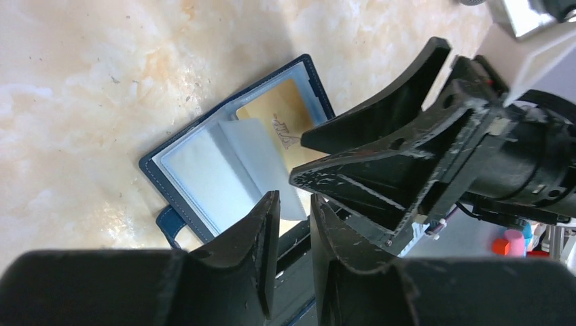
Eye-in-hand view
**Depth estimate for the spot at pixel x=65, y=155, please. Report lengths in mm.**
175 millimetres

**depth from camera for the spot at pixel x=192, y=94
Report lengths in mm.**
214 millimetres

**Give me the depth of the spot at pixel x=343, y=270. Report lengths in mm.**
65 millimetres

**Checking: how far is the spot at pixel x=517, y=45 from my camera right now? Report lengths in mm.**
136 millimetres

